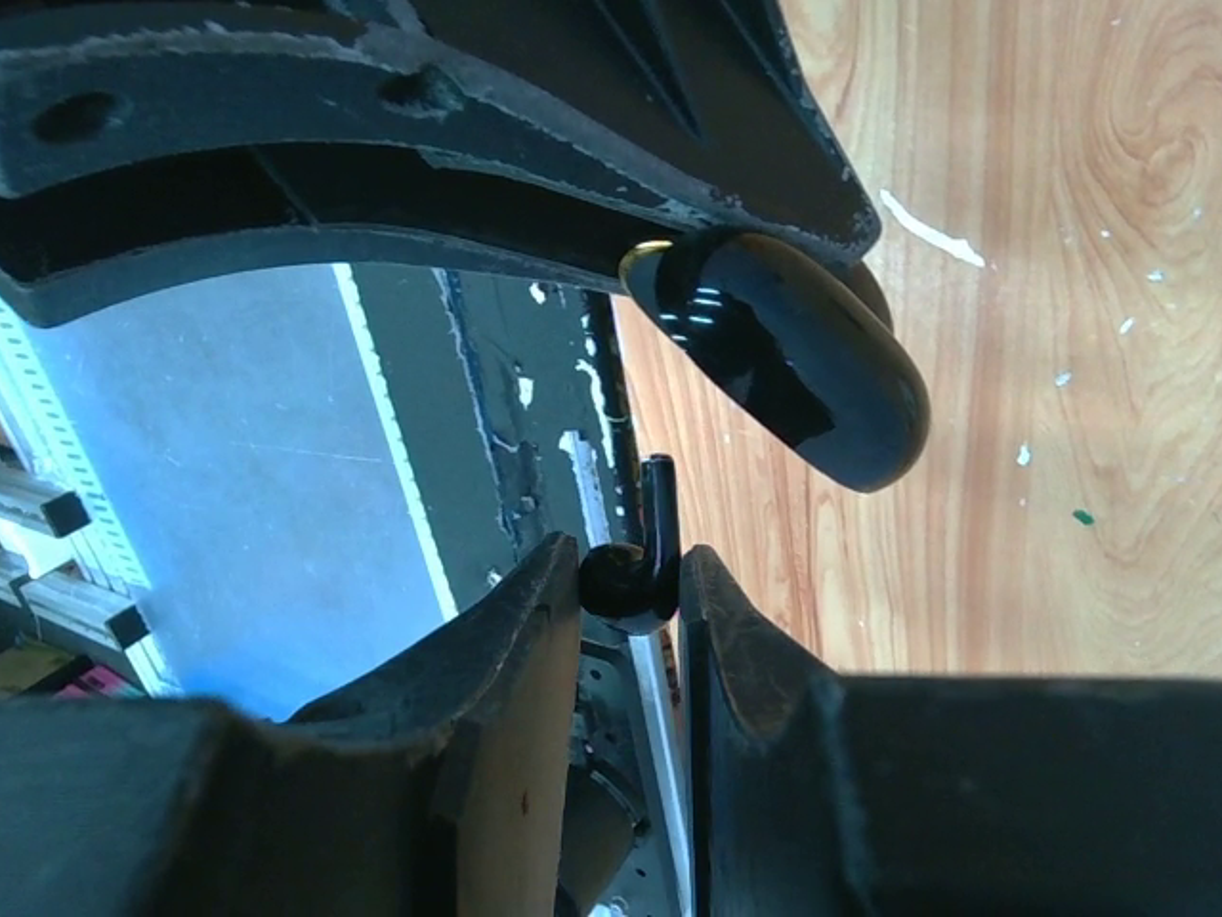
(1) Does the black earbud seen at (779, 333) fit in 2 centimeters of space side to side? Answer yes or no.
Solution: No
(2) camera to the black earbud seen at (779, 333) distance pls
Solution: Roughly 11.4 centimeters
